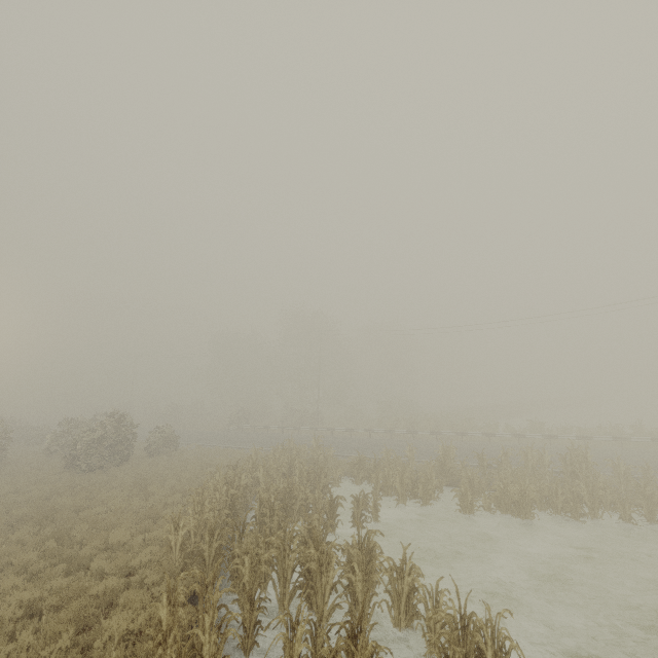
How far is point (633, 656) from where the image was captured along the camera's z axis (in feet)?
22.3

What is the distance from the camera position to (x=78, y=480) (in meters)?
17.9

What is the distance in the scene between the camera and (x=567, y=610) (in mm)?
8211

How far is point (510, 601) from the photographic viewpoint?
8.59 metres

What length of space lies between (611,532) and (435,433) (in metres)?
15.5

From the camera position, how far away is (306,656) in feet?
19.5

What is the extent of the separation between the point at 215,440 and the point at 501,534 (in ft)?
84.9

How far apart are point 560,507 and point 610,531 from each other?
6.16 feet

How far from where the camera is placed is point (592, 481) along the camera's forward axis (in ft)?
44.5

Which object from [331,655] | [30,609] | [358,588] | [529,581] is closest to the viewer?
[331,655]

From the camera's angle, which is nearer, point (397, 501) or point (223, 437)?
point (397, 501)

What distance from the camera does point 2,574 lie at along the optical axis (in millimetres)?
9109

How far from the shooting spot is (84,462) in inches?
901

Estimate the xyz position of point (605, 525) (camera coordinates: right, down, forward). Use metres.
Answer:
(10.72, 7.65, 12.78)

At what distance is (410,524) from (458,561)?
10.1 feet

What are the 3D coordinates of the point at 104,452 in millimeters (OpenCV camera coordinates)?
(-14584, 8043, 21359)

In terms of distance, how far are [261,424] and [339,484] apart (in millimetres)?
27036

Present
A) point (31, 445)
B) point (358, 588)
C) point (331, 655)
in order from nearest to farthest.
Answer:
point (331, 655) → point (358, 588) → point (31, 445)

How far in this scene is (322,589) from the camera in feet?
23.8

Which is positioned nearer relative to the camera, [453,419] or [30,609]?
[30,609]
